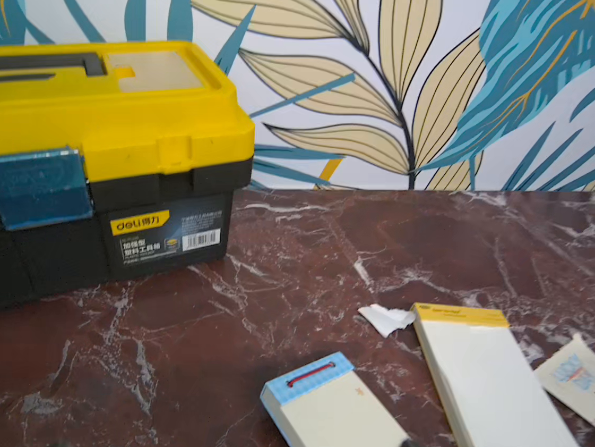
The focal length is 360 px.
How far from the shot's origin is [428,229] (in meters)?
0.530

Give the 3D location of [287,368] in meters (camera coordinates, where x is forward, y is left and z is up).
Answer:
(0.323, 0.011, -0.125)

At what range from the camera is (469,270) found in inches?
18.95

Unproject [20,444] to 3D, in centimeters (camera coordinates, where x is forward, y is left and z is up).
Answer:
(22.0, 20.4, -15.3)

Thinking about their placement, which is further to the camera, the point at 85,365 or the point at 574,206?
the point at 574,206

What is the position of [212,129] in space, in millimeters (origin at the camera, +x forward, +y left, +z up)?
(294, 73, 72)

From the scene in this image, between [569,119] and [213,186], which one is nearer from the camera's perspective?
[213,186]

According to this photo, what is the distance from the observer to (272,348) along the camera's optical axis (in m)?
0.334

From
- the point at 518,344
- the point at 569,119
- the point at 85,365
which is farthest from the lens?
the point at 569,119

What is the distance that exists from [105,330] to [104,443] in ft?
0.324

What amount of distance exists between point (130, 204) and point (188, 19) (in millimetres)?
239

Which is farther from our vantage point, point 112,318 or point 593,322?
point 593,322

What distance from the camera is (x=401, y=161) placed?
0.606 metres

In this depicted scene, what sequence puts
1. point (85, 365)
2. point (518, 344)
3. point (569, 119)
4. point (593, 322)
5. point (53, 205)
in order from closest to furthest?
1. point (53, 205)
2. point (85, 365)
3. point (518, 344)
4. point (593, 322)
5. point (569, 119)

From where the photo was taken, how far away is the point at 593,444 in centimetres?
34.1

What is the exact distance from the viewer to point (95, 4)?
37.5 centimetres

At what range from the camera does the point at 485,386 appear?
1.120ft

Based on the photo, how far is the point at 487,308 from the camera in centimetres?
43.9

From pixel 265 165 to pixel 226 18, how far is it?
0.614 feet

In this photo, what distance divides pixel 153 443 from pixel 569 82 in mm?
692

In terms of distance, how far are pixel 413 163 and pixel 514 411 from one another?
1.213 ft

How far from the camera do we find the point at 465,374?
0.345 metres

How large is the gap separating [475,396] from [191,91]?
1.116ft
